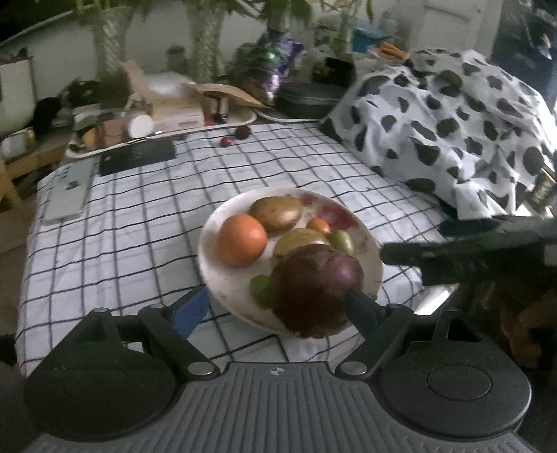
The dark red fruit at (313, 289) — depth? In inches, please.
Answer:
6.7 inches
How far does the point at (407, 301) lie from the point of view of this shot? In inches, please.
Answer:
11.6 inches
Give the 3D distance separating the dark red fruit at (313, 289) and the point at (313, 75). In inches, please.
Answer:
28.3 inches
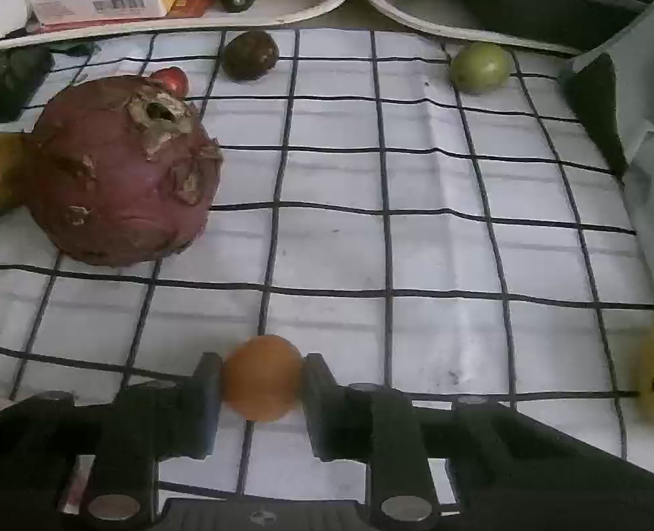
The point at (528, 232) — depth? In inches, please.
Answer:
8.2 inches
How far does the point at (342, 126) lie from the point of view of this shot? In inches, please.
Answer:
9.6 inches
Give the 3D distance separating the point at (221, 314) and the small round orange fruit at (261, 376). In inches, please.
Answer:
2.2 inches
